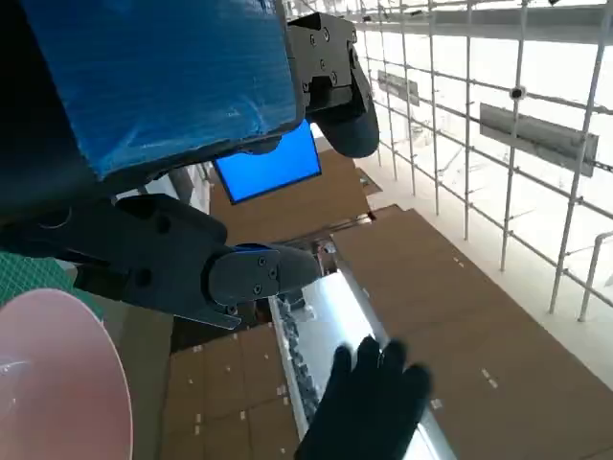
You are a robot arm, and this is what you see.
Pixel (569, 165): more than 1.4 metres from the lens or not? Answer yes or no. Yes.
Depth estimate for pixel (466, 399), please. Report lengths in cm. Roughly 233.0 centimetres.
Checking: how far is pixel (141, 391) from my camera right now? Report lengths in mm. The depth is 2427 millimetres.
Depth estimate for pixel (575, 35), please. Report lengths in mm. 2708 millimetres from the camera.
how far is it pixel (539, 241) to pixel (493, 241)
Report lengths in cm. Looks like 50.0 centimetres.
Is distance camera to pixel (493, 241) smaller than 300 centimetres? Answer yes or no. No.
